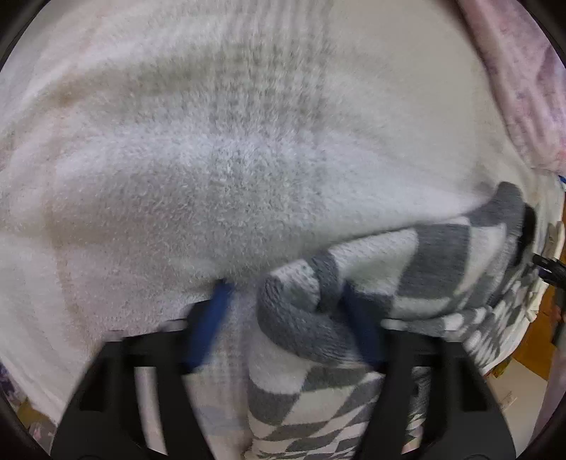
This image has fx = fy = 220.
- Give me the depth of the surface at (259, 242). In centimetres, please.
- I'd estimate 10.3 cm.
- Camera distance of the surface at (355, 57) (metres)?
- The surface at (355, 57) sits about 0.086 m away.
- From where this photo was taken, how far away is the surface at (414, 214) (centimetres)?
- 11.7 cm.
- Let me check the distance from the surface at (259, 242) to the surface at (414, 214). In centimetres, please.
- They're about 9.5 cm apart.
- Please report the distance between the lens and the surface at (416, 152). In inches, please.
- The depth is 4.3 in.
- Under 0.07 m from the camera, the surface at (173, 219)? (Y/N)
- N
